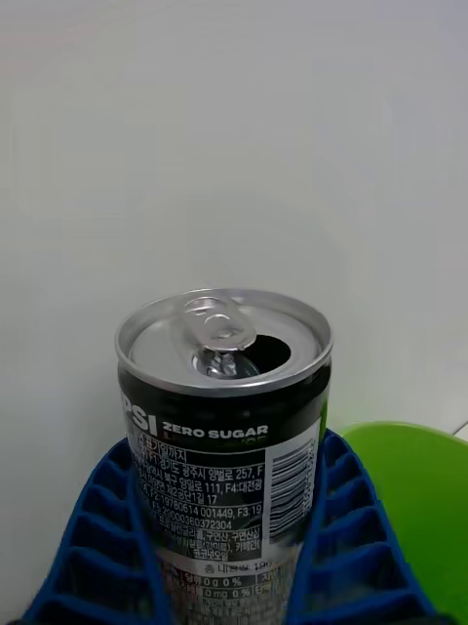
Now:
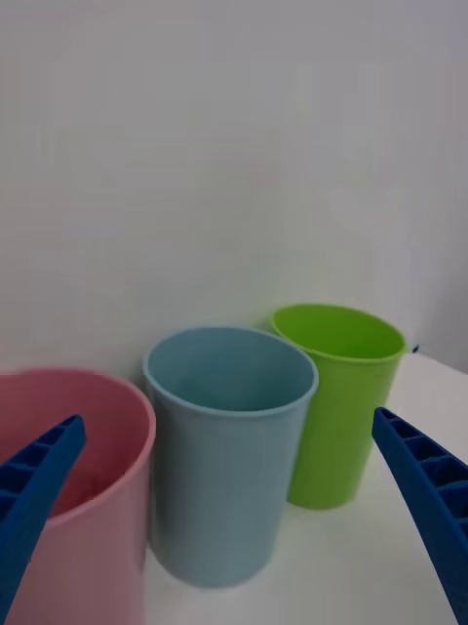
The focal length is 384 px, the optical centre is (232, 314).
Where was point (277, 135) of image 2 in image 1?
[321, 175]
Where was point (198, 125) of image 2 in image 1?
[151, 191]
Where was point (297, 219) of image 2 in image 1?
[355, 304]
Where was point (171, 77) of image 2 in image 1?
[67, 96]
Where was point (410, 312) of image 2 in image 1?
out of view
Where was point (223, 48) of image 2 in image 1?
[197, 9]
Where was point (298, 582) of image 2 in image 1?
out of view
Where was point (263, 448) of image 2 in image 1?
out of view
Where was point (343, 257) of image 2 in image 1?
[422, 333]
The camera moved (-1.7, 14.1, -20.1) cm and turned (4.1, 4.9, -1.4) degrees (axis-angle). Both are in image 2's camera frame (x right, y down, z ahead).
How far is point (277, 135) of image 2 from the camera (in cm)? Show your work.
Same point in image 1: (321, 175)
Lens distortion: small
With the camera's turn undone = (321, 175) rotated by (-4.1, -4.9, 1.4) degrees = (288, 209)
Shift in y = 209 - 135 = 74 px
Pixels from centre = 209 - 314 = -105 px
Depth = (focal length × move down - pixels from centre × move ahead) / shift = (384 × 14.1 - (-105) × (-20.1)) / 74 = (5414.4 - 2110.5) / 74 = 3303.9 / 74 = 44.6 cm
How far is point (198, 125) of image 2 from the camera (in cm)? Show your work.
Same point in image 1: (151, 191)
Lens distortion: small
With the camera's turn undone = (151, 191) rotated by (-4.1, -4.9, 1.4) degrees = (121, 216)
Shift in y = 216 - 125 = 91 px
Pixels from centre = 216 - 314 = -98 px
Depth = (focal length × move down - pixels from centre × move ahead) / shift = (384 × 14.1 - (-98) × (-20.1)) / 91 = (5414.4 - 1969.8) / 91 = 3444.6 / 91 = 37.9 cm
